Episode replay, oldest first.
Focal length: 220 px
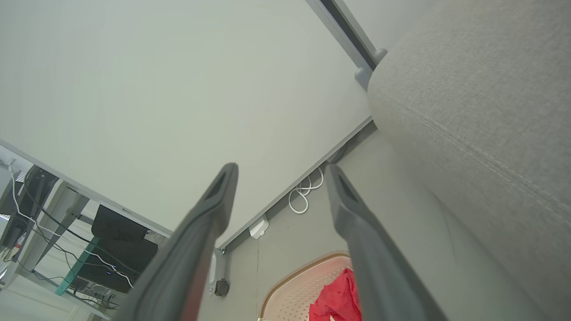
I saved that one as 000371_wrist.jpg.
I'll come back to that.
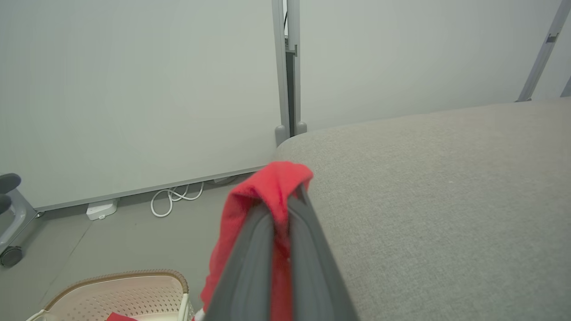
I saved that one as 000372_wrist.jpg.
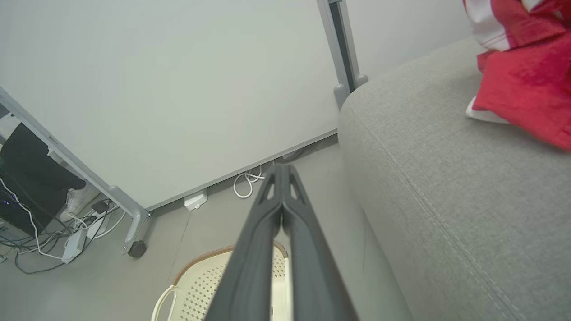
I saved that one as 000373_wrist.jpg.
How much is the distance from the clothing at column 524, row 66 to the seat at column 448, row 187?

13.3 cm.

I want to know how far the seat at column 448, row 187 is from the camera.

21.7 cm.

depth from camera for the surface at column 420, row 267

22.7 cm.

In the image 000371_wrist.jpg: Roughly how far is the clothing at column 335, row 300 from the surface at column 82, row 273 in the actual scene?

183.4 cm.

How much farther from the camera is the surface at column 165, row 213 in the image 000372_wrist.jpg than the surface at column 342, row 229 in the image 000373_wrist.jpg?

18.2 cm.

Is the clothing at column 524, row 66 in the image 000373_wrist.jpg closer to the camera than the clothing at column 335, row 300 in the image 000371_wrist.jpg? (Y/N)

Y.

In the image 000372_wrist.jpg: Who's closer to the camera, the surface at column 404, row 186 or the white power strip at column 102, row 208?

The surface at column 404, row 186.

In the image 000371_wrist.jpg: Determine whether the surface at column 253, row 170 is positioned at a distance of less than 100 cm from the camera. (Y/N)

Y.

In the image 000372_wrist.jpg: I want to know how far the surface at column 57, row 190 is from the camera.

73.2 cm.

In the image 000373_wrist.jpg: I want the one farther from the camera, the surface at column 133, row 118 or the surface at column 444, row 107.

The surface at column 133, row 118.

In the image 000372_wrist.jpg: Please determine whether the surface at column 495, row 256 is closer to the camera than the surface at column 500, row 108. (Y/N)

Y.

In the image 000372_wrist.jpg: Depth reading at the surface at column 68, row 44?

53.4 cm.

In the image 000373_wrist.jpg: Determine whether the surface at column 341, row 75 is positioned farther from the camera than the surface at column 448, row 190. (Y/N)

Y.

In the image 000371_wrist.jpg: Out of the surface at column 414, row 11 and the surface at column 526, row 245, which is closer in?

The surface at column 526, row 245.

